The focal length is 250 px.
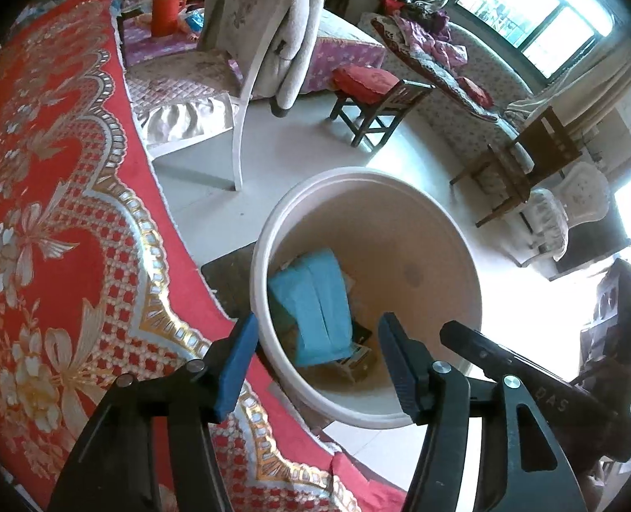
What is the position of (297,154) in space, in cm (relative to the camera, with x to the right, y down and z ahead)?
(-8.7, -49.4, 116.8)

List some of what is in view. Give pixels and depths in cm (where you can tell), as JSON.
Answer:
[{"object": "blue snack wrapper", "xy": [317, 305]}, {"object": "cream round bin", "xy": [453, 243], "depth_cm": 29.0}, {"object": "red cushion", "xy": [371, 95], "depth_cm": 101.2}, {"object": "red patterned cloth", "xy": [53, 235]}, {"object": "draped garment", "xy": [288, 56], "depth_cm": 46.8}]

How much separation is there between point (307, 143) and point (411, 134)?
0.886 m

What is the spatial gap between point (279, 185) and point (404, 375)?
1.068m

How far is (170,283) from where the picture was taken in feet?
0.422

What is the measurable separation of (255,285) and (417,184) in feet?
4.762

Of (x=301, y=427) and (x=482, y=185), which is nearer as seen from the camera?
(x=301, y=427)

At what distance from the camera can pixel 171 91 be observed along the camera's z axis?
0.510 meters

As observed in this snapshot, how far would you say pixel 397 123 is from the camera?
1.267 m

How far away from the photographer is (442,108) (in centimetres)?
159.8

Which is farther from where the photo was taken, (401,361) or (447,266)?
(447,266)

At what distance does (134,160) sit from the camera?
15.0cm

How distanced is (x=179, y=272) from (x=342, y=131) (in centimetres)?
143.7

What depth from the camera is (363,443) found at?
0.776 m

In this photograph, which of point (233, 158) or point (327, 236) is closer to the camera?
point (327, 236)

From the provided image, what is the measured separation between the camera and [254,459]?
0.101 meters

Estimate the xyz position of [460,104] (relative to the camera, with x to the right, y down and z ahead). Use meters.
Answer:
(1.098, -1.160, 1.456)

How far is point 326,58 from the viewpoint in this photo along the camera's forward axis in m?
1.123
